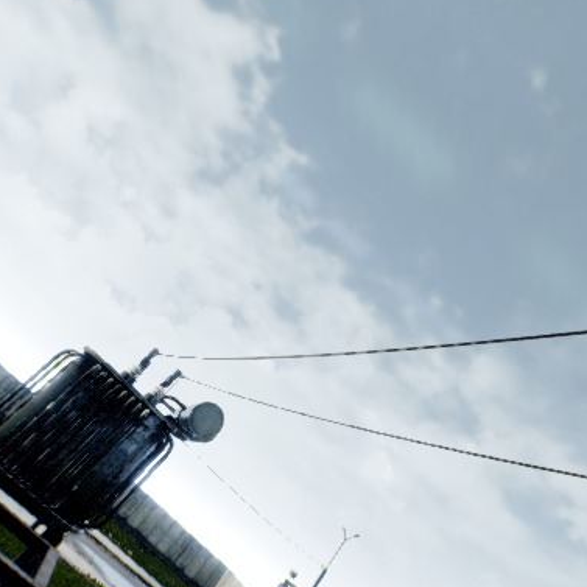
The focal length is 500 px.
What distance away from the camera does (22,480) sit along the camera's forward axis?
9997mm

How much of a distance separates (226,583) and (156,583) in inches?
466

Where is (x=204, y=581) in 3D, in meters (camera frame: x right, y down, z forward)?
(-8.50, 27.99, 47.95)

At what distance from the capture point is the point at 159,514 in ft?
158

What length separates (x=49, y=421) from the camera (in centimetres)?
1019

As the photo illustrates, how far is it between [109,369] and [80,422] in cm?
130

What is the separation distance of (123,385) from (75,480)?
83.6 inches

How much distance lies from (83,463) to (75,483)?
1.29 feet

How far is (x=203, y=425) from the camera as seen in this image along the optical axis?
37.3 ft

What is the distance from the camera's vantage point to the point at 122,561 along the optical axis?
3445cm

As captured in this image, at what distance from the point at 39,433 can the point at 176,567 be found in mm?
44610

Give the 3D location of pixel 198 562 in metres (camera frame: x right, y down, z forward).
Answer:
(-9.13, 26.27, 48.18)

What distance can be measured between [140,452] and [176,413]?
9.09 ft

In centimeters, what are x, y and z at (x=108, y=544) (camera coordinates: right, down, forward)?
(-1303, 1784, 3551)

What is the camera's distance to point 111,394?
10660 millimetres

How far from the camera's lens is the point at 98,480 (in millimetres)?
10686

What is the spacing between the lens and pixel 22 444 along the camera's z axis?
1040 centimetres

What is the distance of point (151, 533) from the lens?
1872 inches

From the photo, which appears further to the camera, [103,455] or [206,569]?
[206,569]
